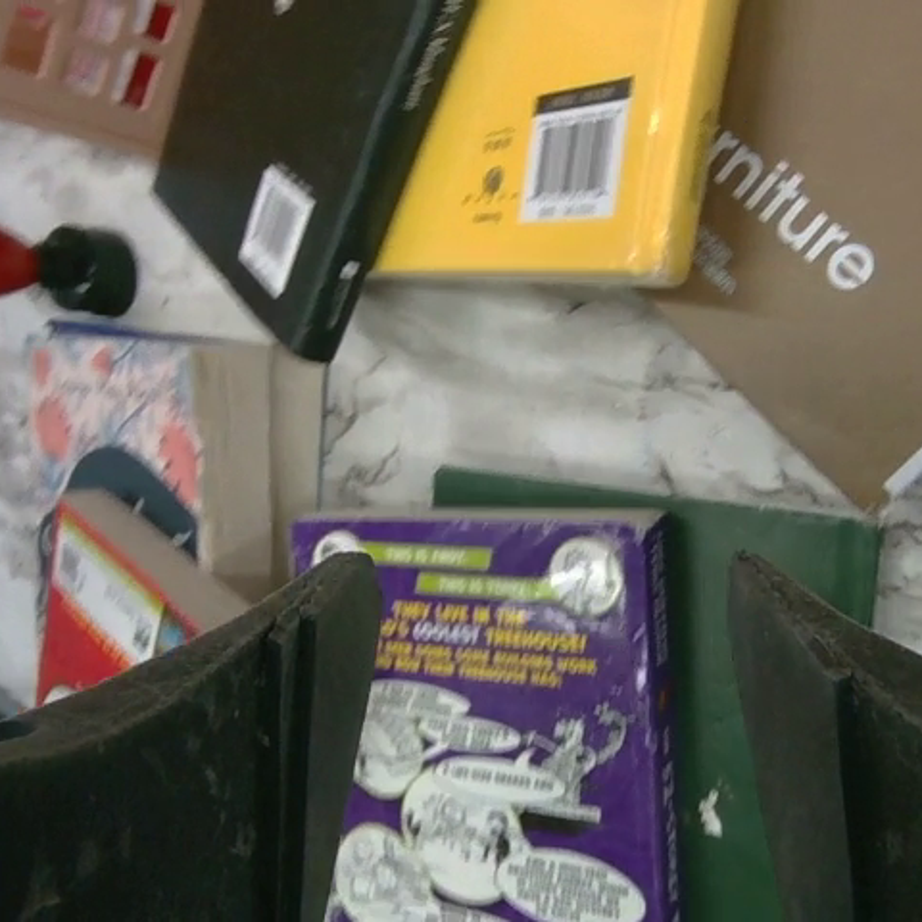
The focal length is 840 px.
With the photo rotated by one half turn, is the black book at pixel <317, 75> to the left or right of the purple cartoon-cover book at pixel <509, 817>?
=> right
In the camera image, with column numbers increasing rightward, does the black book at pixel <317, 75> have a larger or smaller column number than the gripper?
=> smaller
